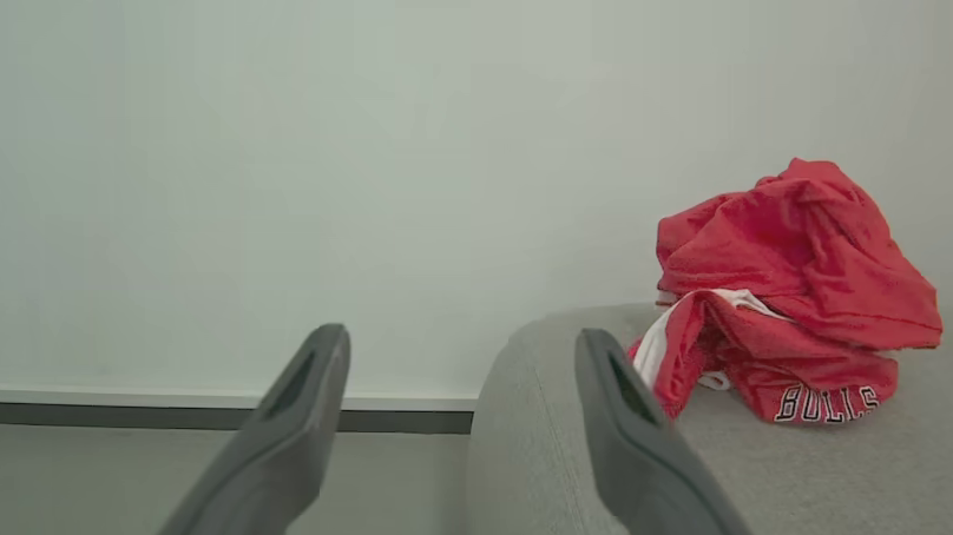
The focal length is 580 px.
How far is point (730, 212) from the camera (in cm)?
39.1
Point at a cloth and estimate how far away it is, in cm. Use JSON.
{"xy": [793, 283], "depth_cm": 37.3}
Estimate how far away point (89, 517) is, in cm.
71.9
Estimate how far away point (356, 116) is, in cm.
70.2
